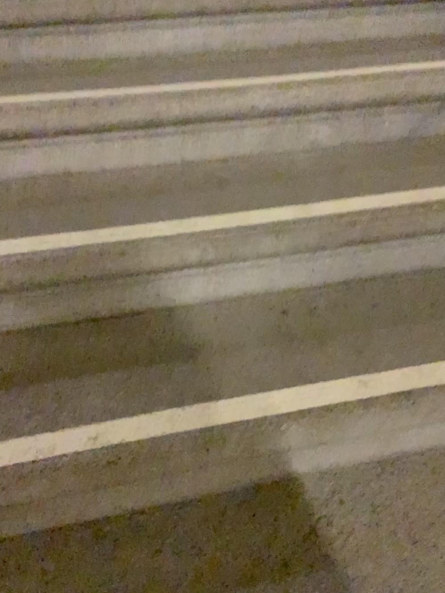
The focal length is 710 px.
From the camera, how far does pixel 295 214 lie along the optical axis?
121cm

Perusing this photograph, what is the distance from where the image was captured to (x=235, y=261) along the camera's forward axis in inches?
50.0

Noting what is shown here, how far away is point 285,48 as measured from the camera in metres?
1.60

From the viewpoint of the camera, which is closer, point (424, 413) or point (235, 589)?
point (235, 589)

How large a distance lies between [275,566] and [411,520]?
0.21 m

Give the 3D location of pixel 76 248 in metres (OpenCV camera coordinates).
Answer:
(-0.24, -0.08, 1.15)

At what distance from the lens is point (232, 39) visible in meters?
1.59

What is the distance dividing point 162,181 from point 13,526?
0.66 metres

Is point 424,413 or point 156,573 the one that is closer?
point 156,573

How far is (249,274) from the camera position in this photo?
1293mm

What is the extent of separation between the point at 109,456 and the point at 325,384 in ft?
1.07

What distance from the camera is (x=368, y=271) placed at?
132 centimetres

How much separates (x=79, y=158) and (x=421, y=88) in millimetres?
733

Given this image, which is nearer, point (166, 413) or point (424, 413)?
point (166, 413)

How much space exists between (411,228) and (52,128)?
721 millimetres

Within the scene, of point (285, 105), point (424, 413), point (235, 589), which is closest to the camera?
point (235, 589)

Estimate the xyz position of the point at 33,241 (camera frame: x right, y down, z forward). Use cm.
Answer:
(-30, -9, 114)

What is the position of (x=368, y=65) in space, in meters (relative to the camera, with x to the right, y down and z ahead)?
(0.33, -0.51, 1.55)

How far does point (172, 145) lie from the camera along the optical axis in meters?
1.45

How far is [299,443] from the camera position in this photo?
103cm

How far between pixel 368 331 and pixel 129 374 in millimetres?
399

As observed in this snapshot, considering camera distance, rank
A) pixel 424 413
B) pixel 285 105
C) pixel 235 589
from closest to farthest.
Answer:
1. pixel 235 589
2. pixel 424 413
3. pixel 285 105

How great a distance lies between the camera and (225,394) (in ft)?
3.44
